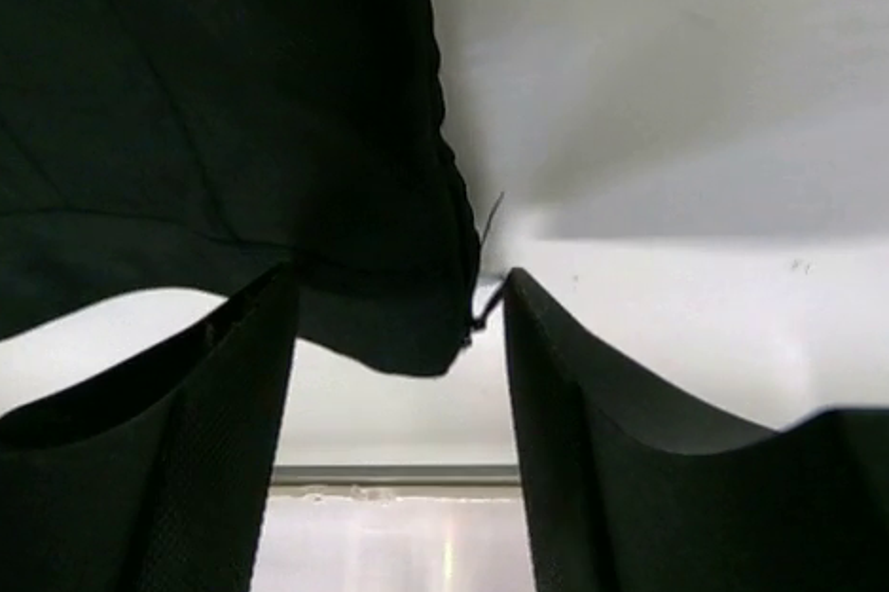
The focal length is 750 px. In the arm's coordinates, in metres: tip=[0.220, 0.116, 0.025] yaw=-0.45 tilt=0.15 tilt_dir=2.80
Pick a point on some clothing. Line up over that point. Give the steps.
Clothing: at (91, 21)
Going straight down, the gripper lands at: (407, 241)
Error right in the picture: about -0.052 m
Error up in the picture: about 0.049 m
Picture right, in the arm's axes = (cos(yaw), sin(yaw)) = (cos(-0.45), sin(-0.45)) = (0.900, -0.435)
Picture up, in the arm's axes = (-sin(yaw), cos(yaw)) = (0.435, 0.900)
Move = error right * picture right + error up * picture up = -0.052 * (0.900, -0.435) + 0.049 * (0.435, 0.900) = (-0.025, 0.067) m
Target = tip + move = (0.220, 0.116) + (-0.025, 0.067) = (0.195, 0.183) m
Length of the move = sqrt((-0.025)^2 + 0.067^2) = 0.072 m
Lined up to begin with (within 0.02 m)? 0.072 >= 0.02, so no
